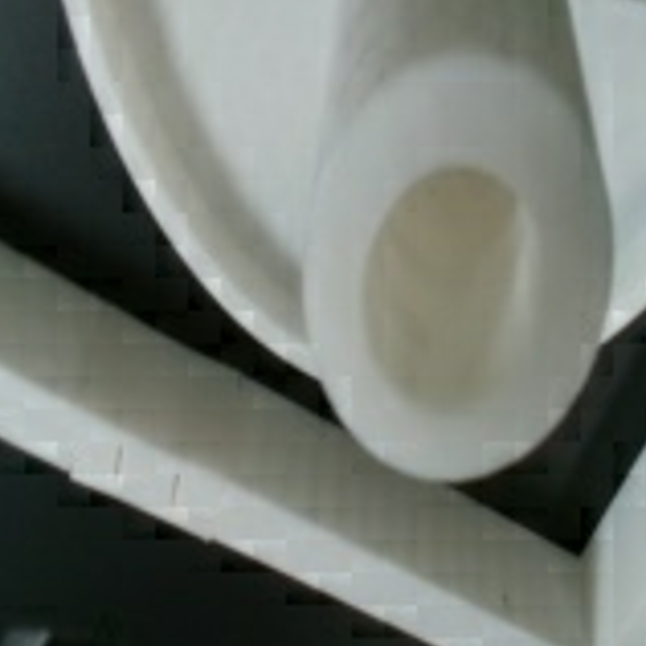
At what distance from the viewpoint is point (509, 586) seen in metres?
0.250

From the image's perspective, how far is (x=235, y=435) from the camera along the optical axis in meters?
0.235

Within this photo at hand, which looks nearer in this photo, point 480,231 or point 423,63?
point 423,63

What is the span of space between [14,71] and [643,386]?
0.219 meters

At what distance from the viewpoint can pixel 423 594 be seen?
0.241 m

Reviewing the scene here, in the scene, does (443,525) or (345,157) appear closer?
(345,157)

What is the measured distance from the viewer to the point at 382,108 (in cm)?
7.8

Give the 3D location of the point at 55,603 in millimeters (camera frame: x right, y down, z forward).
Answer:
(-128, 75, 316)

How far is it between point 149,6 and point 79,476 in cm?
9.7

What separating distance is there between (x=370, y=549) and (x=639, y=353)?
0.340 feet

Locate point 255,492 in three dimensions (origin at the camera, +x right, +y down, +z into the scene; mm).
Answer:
(-24, 34, 229)

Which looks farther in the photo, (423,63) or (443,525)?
(443,525)

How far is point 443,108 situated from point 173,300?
17.2 centimetres

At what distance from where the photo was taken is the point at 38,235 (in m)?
0.229

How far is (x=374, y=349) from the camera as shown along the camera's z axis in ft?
0.308

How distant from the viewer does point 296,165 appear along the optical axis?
20.7 centimetres

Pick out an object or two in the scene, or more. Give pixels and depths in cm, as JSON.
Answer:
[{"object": "disc", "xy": [222, 71], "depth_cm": 19.5}]

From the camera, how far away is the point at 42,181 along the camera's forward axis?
22.0cm
